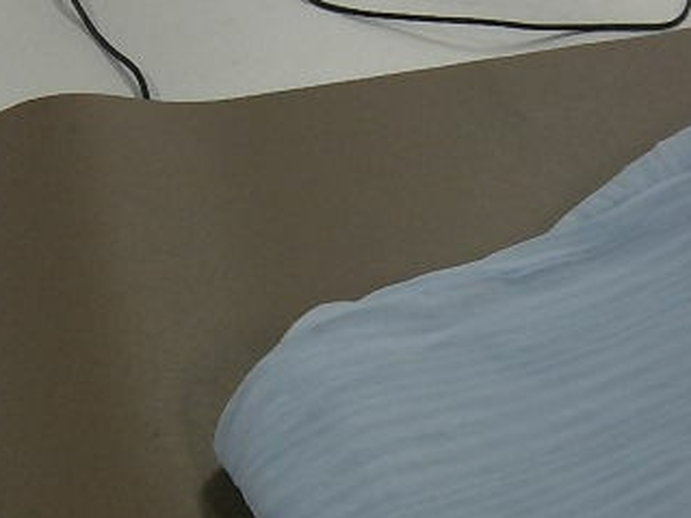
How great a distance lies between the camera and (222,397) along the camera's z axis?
0.269 metres

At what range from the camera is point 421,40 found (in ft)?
1.843

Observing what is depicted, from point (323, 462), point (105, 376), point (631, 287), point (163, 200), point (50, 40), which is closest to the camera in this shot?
point (323, 462)

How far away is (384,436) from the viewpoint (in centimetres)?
24.0

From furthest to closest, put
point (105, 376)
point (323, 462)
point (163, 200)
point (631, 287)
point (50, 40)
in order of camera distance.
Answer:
point (50, 40) > point (163, 200) > point (631, 287) > point (105, 376) > point (323, 462)

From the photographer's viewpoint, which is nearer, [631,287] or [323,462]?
[323,462]

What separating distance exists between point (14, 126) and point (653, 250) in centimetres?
20.8

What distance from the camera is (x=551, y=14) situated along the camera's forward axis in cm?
58.2

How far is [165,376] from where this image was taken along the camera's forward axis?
0.897 feet

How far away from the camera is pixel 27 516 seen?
24.3cm

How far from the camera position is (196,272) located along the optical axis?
29.9 cm

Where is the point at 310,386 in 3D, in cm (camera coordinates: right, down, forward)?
(-0.8, 3.1, 24.0)

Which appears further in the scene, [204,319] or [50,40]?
[50,40]

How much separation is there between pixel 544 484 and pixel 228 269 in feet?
0.368

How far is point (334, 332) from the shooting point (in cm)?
25.0

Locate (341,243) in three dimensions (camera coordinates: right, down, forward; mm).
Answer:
(-1, -5, 309)

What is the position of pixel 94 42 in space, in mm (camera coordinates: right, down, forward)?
(-136, -116, 556)

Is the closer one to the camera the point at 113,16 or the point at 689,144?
the point at 689,144

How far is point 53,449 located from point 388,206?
12.7 cm

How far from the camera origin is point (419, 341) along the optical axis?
0.261 metres

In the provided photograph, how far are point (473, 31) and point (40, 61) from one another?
0.235m

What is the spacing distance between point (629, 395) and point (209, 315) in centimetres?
11.9

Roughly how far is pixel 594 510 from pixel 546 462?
17 millimetres
